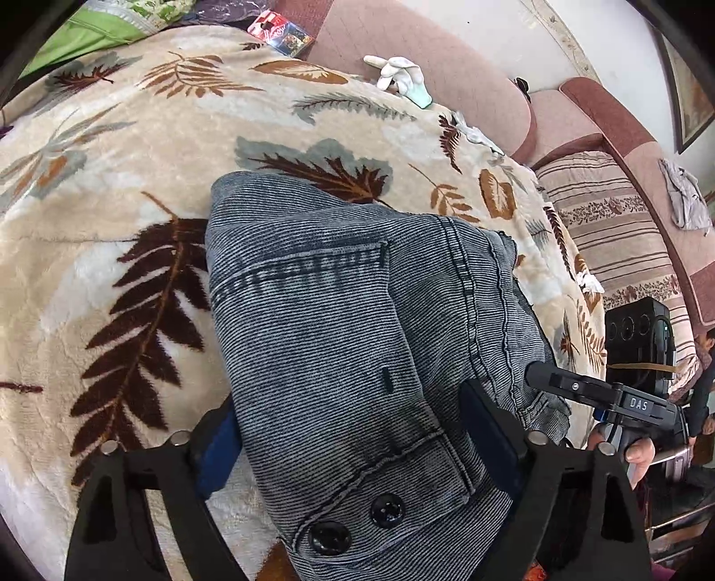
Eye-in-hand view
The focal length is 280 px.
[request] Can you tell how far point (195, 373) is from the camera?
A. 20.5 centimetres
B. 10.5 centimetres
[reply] B.
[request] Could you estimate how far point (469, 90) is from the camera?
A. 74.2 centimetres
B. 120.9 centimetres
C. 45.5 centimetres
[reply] C.
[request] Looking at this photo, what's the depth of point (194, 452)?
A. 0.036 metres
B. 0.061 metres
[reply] B.
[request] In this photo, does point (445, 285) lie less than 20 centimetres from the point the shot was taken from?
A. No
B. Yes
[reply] B.
